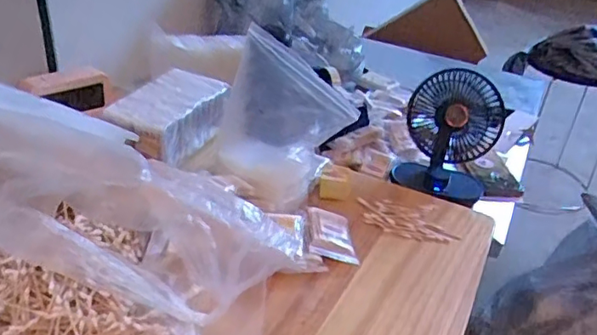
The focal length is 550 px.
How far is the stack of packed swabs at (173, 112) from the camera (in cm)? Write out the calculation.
Edge pixels: (215, 79), (145, 155)
Physical span ~ 16.6 cm
Span in the image = sqrt((215 - 145)**2 + (155 - 79)**2) = 103 px
Distance from the camera = focal length * physical span / span in the image = 550 * 16.6 / 103 = 88.6 cm
